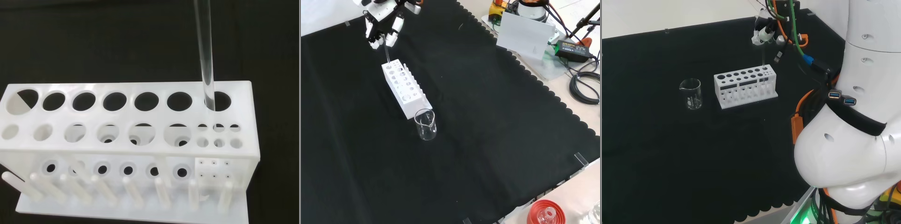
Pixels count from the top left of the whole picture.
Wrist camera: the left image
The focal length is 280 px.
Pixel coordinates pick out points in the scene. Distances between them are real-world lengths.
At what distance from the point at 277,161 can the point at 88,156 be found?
0.196m

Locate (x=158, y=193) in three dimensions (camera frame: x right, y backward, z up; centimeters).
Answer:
(0.7, -24.5, -7.0)

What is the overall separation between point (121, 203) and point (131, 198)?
11 millimetres

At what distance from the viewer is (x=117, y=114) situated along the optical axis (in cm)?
24.1

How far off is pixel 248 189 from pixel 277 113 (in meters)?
0.094

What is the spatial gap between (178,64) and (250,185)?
17.4cm

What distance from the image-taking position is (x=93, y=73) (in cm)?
38.3

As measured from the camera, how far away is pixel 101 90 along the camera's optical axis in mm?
258

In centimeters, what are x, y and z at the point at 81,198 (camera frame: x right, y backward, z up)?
(-6.7, -27.8, -8.3)

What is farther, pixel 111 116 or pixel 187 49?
pixel 187 49

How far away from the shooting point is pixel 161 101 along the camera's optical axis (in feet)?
0.796

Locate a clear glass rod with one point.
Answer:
(204, 51)

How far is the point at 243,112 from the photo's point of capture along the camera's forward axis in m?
0.226

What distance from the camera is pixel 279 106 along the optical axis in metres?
0.320

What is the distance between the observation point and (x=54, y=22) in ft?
1.487

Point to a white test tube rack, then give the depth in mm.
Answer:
(116, 140), 226 mm

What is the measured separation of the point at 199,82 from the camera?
0.810 feet

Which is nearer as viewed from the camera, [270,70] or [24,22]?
[270,70]

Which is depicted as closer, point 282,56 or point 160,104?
point 160,104
